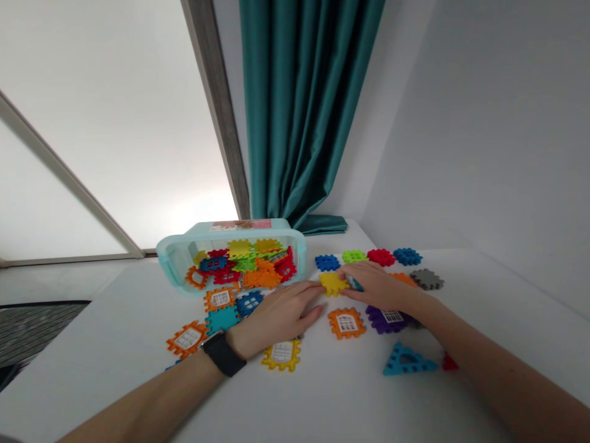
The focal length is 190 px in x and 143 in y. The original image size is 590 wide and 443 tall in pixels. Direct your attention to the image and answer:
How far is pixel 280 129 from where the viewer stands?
2.157ft

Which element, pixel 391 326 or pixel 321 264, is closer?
pixel 391 326

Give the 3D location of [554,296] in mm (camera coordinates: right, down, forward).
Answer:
(557, 213, 391)

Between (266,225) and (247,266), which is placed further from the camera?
(247,266)

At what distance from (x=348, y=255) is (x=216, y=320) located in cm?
31.6

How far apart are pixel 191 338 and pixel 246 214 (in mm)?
805

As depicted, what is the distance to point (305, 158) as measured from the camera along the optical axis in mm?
795

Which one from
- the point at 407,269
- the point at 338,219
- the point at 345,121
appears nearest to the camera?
the point at 407,269

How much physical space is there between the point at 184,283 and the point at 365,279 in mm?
327

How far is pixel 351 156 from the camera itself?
0.987 meters

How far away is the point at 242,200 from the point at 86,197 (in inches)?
31.30

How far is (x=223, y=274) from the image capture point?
41.9 cm

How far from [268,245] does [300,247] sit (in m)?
0.133

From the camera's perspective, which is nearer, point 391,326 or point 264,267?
point 391,326

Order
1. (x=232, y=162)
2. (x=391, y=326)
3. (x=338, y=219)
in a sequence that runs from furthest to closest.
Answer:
1. (x=338, y=219)
2. (x=232, y=162)
3. (x=391, y=326)

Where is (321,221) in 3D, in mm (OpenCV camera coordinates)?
(151, 1, 1075)

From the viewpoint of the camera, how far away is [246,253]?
0.433m

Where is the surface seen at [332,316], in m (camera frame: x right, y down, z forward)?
(0.066, 0.219, 0.333)

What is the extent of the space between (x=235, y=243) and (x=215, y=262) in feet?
0.211

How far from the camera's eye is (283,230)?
1.160 feet

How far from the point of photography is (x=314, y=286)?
34.0cm

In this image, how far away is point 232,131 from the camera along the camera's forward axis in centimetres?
78.0

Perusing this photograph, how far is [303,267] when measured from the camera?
14.41 inches
